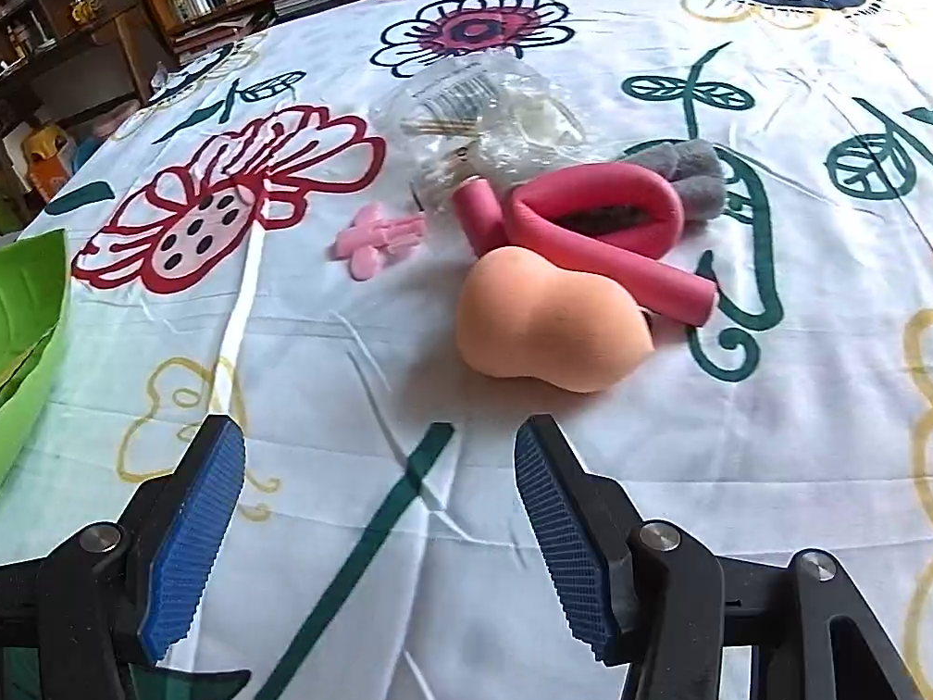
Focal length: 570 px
Operator: Set the gripper width for the small pink clip: how wide is it?
Robot: approx. 3.3 centimeters
Operator: Which is the more faraway one, the small pink clip or the pink foam curler?
Robot: the small pink clip
Operator: Which is nearer in depth, the peach makeup sponge or the green leaf-shaped tray?
Robot: the peach makeup sponge
